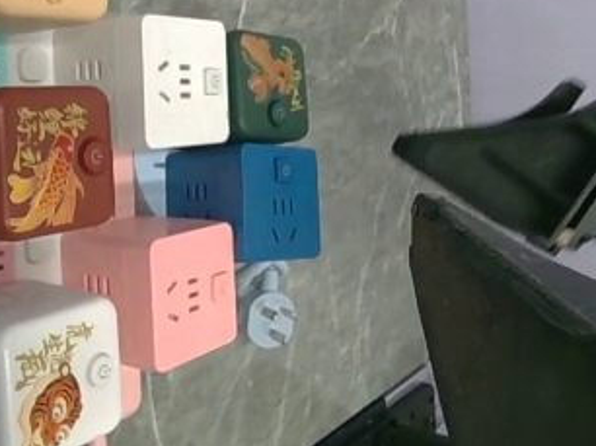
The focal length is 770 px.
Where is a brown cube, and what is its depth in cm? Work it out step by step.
Location: (30, 148)
Endpoints: (12, 89), (21, 239)
Size in the image = √((21 - 12)² + (239 - 89)²) = 150 px
Physical size ≈ 5.5 cm
Depth = focal length · physical size / size in the image = 770 · 5.5 / 150 = 28.2 cm
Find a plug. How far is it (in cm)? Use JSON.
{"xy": [30, 388], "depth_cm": 27.7}
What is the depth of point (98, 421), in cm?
30.2
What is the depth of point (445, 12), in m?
0.794
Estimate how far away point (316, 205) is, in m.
0.412
